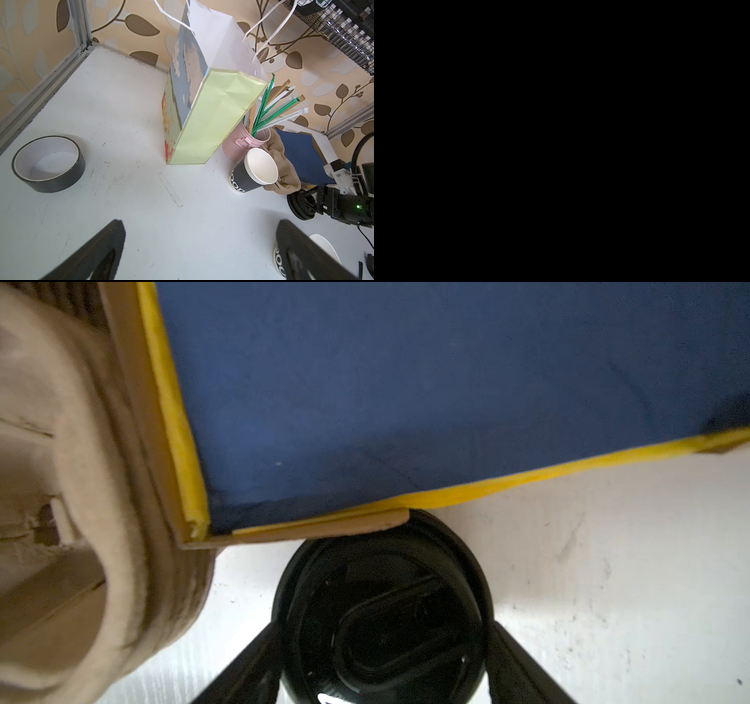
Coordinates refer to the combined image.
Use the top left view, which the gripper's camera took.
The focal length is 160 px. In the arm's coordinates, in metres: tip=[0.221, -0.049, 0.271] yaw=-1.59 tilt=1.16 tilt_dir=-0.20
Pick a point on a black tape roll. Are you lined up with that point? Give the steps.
Black tape roll: pixel (48, 165)
Going straight down, the gripper lands at: (142, 258)
Error right in the image: about -0.208 m
Error up in the image: about 0.136 m
Image right, in the arm's axes = (cos(yaw), sin(yaw)) = (cos(-1.59), sin(-1.59)) = (-0.019, -1.000)
Image up, in the arm's axes = (-sin(yaw), cos(yaw)) = (1.000, -0.019)
Move = error right * image right + error up * image up = -0.208 * (-0.019, -1.000) + 0.136 * (1.000, -0.019) = (0.140, 0.205) m
Goal = tip + move = (0.221, -0.049) + (0.140, 0.205) = (0.361, 0.156) m
Distance to move = sqrt(0.140^2 + 0.205^2) = 0.248 m
Lined up (within 0.02 m)? 0.248 >= 0.02, so no
